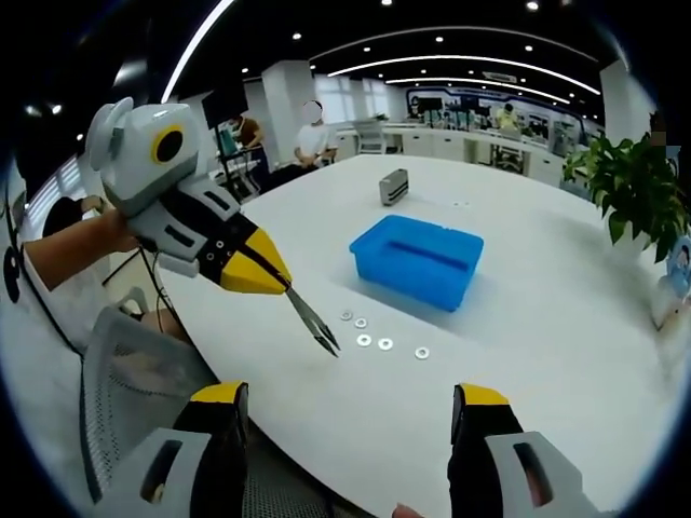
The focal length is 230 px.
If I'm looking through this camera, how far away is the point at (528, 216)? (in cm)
43.6 cm

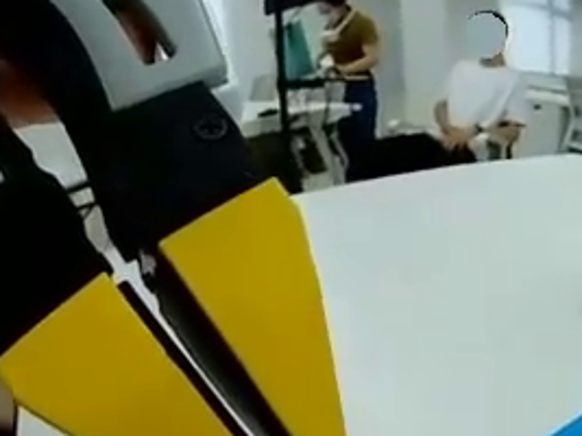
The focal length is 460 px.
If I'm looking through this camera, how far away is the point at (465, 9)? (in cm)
323.7 cm

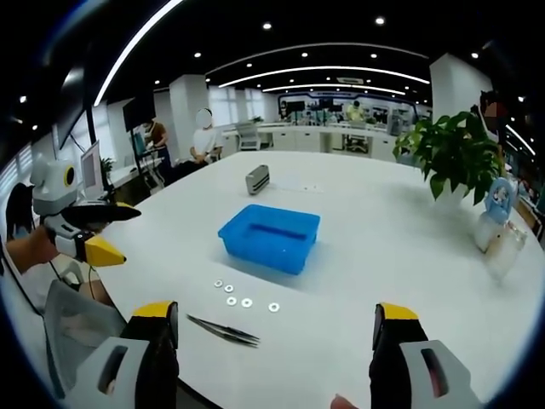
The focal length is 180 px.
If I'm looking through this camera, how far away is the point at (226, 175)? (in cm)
78.0 cm

